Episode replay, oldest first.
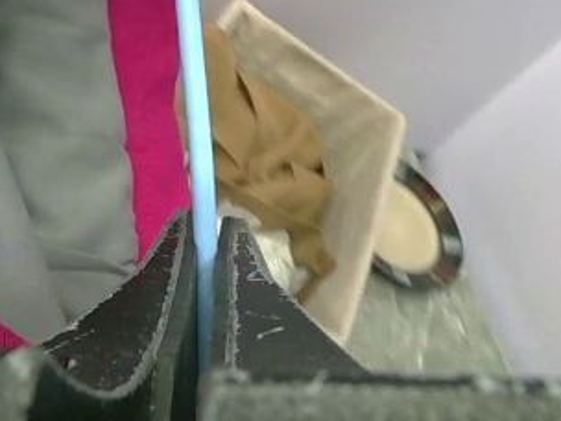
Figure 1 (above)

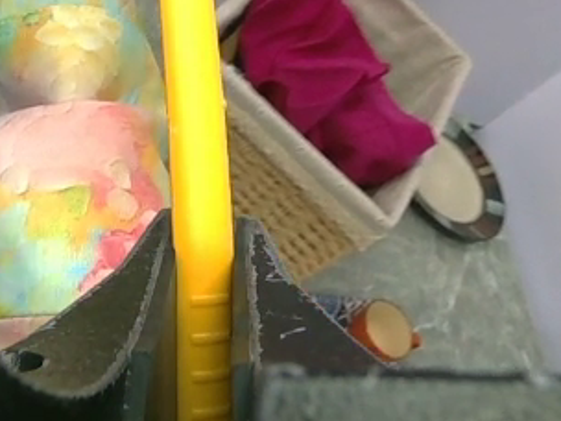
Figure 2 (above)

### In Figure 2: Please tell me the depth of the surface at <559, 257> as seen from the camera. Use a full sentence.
From where the picture was taken, the surface at <559, 257> is about 106 cm away.

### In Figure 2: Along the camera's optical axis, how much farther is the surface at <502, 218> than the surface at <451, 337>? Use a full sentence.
The extra depth of the surface at <502, 218> over the surface at <451, 337> is 15 cm.

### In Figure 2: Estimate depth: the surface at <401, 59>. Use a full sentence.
In camera coordinates, the surface at <401, 59> has a depth of 93 cm.

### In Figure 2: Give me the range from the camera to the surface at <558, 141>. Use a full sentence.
The surface at <558, 141> appears at a camera distance of 110 cm.

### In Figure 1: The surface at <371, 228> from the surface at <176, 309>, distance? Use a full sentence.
The vector from the surface at <371, 228> to the surface at <176, 309> has a length of 65 cm.

